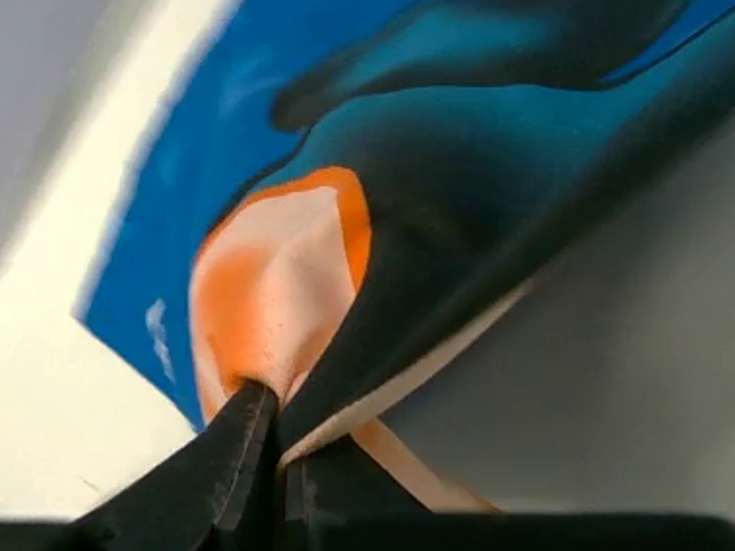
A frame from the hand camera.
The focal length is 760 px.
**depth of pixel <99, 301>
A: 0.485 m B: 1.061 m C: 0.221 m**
A

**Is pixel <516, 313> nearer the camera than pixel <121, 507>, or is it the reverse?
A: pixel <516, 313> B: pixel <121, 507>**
B

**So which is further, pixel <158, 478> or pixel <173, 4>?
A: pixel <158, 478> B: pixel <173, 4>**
B

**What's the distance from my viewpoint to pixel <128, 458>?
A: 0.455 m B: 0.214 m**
A

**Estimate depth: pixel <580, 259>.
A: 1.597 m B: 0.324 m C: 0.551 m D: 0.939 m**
B

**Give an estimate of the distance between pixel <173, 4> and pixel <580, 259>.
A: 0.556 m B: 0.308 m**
B

